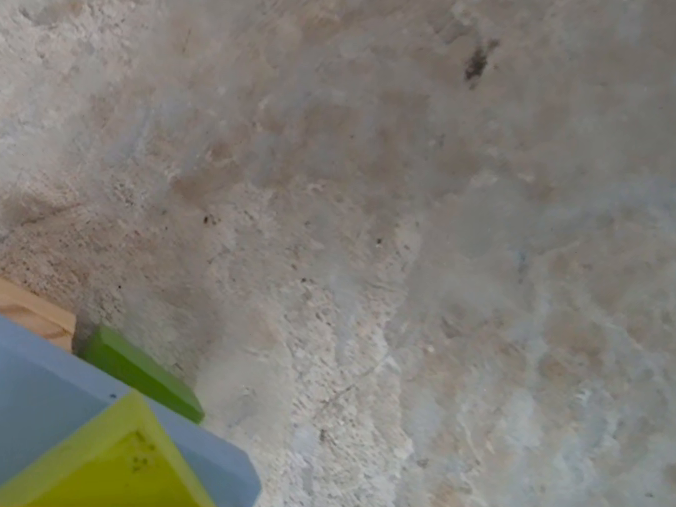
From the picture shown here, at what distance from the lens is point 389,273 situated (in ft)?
0.603

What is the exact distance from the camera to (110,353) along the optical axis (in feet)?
0.480

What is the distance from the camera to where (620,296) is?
0.671 feet

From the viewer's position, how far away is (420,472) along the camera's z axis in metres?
0.194

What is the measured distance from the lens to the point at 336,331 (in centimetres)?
18.1

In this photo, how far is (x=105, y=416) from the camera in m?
0.112

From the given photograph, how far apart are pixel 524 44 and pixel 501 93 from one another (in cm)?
1.2

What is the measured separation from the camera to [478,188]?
188mm

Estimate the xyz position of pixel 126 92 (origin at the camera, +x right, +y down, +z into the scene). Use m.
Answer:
(-0.048, -0.035, 0.154)

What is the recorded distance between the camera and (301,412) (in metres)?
0.181

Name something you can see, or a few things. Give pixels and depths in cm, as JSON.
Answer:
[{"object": "tilted green block", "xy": [107, 457], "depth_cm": 10.5}]

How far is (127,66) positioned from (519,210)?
100mm

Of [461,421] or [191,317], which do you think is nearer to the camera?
[191,317]

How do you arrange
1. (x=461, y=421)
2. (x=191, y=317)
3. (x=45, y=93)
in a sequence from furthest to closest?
(x=461, y=421), (x=191, y=317), (x=45, y=93)

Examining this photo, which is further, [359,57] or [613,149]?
[613,149]

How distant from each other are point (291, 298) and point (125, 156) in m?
0.053

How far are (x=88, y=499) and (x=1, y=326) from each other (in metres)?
0.034

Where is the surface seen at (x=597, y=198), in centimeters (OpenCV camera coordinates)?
(5.6, -1.3, 19.9)
